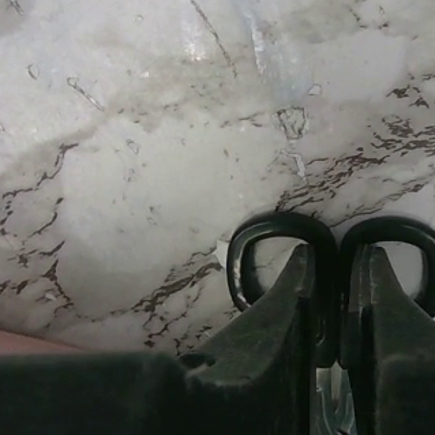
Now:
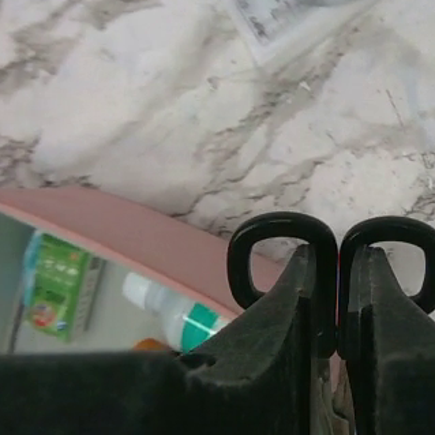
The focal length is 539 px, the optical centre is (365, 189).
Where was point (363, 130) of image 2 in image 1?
[147, 71]
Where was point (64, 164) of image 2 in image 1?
out of view
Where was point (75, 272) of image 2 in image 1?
out of view
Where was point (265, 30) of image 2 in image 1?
out of view
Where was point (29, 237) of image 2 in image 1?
out of view
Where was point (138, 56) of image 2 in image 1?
out of view
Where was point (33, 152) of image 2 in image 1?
out of view
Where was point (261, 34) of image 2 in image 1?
out of view
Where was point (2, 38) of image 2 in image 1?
out of view
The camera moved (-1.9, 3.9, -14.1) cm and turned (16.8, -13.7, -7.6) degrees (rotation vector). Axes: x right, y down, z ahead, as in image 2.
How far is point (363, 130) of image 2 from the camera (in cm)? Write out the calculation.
Same point in image 1: (147, 71)
Lens distortion: small
Without the rotation = (147, 71) rotated by (-16.8, 13.7, 7.6) degrees = (296, 216)
Shift in y = 216 − 130 = 86 px
Pixels from centre = 216 − 189 = 27 px
Depth = (focal length × move down − pixels from centre × move ahead) / shift = (539 × 3.9 − 27 × (-14.1)) / 86 = (2102.1 − (-380.7)) / 86 = 2482.8 / 86 = 28.9 cm
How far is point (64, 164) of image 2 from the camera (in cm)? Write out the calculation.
Same point in image 1: out of view, so can't triangulate
Depth by eye ≈ 34.4 cm
